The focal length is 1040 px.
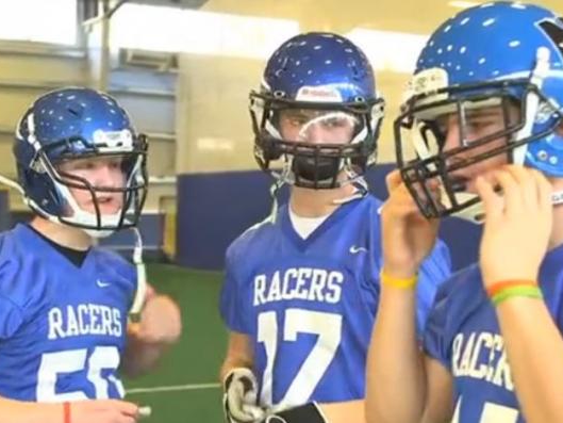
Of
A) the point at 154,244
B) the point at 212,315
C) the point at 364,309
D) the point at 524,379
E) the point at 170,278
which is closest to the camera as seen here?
the point at 524,379

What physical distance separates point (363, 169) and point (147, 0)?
10286 millimetres

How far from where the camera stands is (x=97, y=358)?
2096 mm

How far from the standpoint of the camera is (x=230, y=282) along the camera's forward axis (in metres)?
2.22

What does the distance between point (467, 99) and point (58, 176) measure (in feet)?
3.42

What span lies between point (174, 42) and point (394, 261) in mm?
9729

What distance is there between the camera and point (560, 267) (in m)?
1.34

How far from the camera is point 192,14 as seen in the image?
34.3ft

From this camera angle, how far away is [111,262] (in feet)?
7.35

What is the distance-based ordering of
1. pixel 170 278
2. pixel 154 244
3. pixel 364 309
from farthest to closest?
1. pixel 154 244
2. pixel 170 278
3. pixel 364 309

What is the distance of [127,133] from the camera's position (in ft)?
7.18

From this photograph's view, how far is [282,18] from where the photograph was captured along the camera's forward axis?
342 inches

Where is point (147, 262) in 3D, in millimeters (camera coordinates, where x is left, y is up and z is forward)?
(1400, -533, 10877)

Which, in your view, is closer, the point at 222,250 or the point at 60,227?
the point at 60,227

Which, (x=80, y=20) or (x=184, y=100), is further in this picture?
(x=80, y=20)

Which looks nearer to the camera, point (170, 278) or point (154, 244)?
point (170, 278)

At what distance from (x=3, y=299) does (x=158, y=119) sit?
34.1ft

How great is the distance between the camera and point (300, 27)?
8413 millimetres

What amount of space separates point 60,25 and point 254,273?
1097 cm

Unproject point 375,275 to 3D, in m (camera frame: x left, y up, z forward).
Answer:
(-0.18, -0.12, 2.00)

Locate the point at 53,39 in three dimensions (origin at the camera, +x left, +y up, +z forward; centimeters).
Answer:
(273, 205, 1250)

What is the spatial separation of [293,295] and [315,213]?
0.19m

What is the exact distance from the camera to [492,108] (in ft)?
4.49
